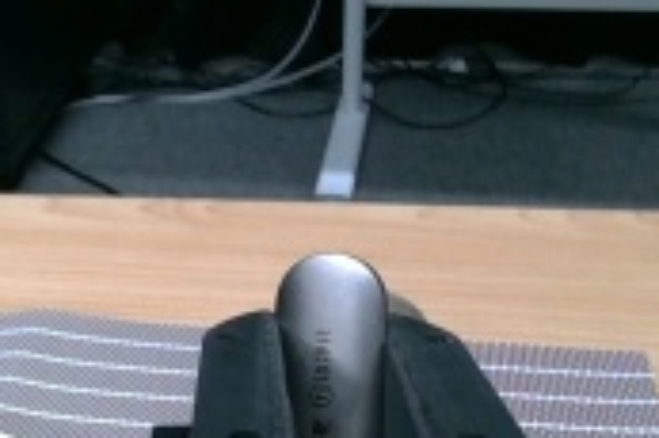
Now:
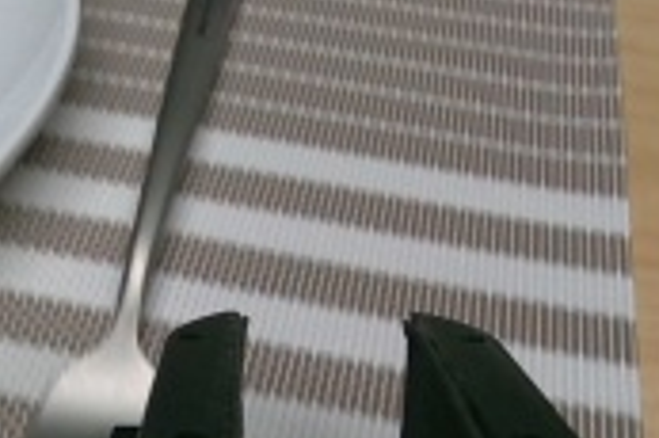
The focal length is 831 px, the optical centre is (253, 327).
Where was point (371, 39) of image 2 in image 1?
out of view
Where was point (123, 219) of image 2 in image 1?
out of view
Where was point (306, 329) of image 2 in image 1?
out of view
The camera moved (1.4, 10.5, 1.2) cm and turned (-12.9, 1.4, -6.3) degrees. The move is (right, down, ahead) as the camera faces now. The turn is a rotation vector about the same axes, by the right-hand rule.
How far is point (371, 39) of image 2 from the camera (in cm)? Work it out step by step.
Same point in image 1: out of view, so can't triangulate
Estimated depth ≈ 21.6 cm
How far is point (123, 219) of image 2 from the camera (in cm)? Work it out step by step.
Same point in image 1: out of view, so can't triangulate
Estimated depth ≈ 17.6 cm
